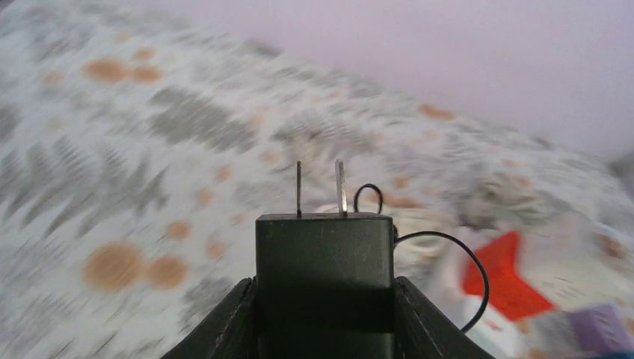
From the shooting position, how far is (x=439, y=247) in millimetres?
376

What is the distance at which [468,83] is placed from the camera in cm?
57.8

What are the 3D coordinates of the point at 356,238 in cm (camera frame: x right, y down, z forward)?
(1.0, 1.5, 8.1)

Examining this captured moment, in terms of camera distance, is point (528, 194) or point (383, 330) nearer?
point (383, 330)

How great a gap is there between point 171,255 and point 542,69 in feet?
2.098

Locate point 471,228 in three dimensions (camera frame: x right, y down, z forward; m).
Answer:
(0.206, 0.067, 0.434)

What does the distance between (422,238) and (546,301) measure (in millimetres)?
129

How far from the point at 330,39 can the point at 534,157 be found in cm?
46.3

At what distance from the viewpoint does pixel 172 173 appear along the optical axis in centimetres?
32.6

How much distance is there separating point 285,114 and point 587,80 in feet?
1.813

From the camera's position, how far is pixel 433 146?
52.6 cm

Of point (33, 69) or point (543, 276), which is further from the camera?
point (33, 69)

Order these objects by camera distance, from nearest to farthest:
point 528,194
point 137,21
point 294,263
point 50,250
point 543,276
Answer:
point 294,263 → point 50,250 → point 543,276 → point 137,21 → point 528,194

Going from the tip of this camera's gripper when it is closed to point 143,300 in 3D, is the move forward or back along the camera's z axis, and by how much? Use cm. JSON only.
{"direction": "forward", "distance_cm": 15.7}

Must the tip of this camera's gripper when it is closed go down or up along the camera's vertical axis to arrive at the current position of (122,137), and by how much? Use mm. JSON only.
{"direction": "up", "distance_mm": 76}

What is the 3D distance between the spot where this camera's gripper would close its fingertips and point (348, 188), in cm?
31.0

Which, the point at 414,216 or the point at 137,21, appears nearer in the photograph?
the point at 414,216

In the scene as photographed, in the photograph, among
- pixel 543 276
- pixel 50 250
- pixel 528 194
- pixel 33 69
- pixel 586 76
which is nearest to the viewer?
pixel 50 250

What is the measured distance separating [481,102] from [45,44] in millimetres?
666

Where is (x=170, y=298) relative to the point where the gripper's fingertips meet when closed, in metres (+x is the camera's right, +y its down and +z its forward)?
(-0.121, 0.062, 0.165)

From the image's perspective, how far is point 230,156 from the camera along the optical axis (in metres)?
0.365

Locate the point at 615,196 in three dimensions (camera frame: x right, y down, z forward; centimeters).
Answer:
(62.0, 3.7, 66.8)

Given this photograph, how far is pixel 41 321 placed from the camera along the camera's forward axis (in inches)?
8.77

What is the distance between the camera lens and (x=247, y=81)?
450 mm

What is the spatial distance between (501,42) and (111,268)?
603mm

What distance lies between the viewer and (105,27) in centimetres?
41.0

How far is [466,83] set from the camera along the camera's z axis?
57.8 centimetres
